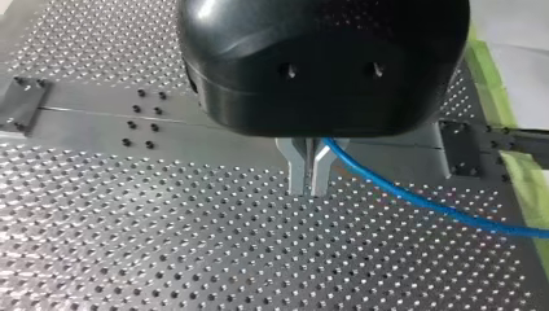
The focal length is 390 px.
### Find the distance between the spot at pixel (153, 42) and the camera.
In camera coordinates, the spot at pixel (153, 42) has a depth of 64.3cm.

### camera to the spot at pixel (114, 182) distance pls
The z-distance from the camera to the spot at pixel (114, 182) is 49.6cm.

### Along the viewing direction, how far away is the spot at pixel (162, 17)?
The range from the camera to the spot at pixel (162, 17) is 67.7cm.

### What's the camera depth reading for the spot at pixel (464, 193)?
In camera coordinates, the spot at pixel (464, 193) has a depth of 54.2cm.

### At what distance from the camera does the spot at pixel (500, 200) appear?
The spot at pixel (500, 200) has a depth from the camera of 54.2cm.

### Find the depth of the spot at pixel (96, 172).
The z-distance from the camera to the spot at pixel (96, 172) is 50.0cm.

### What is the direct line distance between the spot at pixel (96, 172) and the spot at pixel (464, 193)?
The straight-line distance between the spot at pixel (96, 172) and the spot at pixel (464, 193) is 48.8cm.

